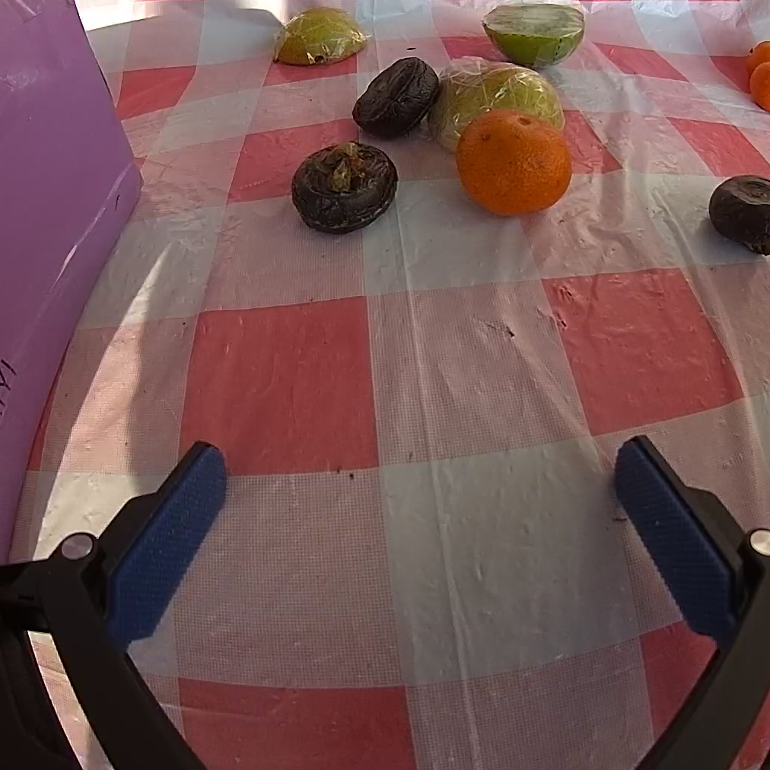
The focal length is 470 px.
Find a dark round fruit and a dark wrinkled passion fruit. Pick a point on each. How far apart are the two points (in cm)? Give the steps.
Dark round fruit: pixel (751, 211), depth ≈ 14.4 cm
Dark wrinkled passion fruit: pixel (345, 184), depth ≈ 15.0 cm
Offset in the image plane ≈ 15.1 cm
Depth offset = 15.0 - 14.4 = 0.6 cm
Straight-line distance = √(offset in the image plane² + depth offset²) = √(15.1² + 0.6²) = 15.1 cm
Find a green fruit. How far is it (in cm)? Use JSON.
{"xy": [536, 36], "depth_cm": 21.8}
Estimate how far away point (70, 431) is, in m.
0.116
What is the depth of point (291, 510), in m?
0.107
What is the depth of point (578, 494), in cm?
10.9
